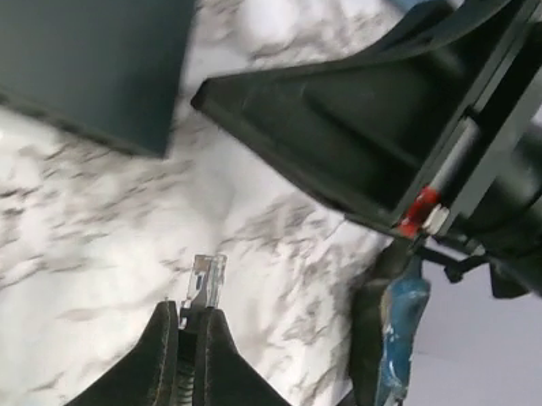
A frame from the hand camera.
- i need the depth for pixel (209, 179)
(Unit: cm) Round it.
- Somewhere near 28 cm.
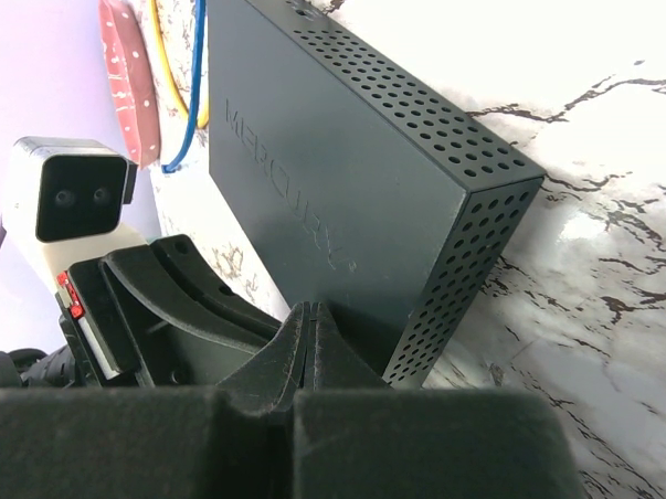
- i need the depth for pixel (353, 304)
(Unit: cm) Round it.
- Somewhere near 13 cm.
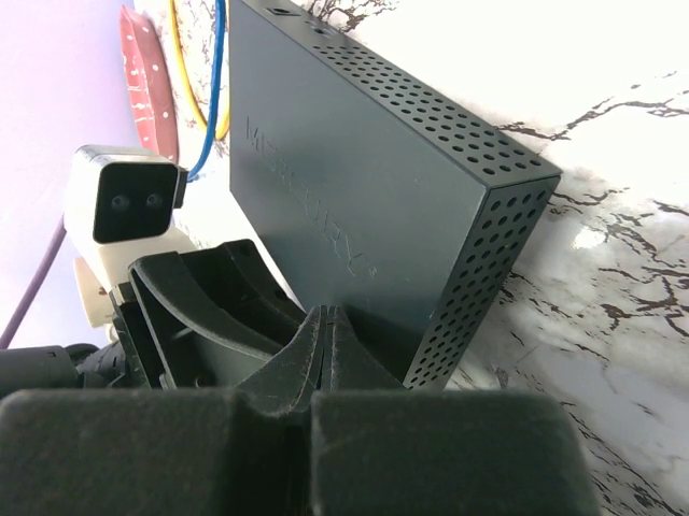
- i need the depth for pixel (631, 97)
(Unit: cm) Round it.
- Somewhere near 8 cm.
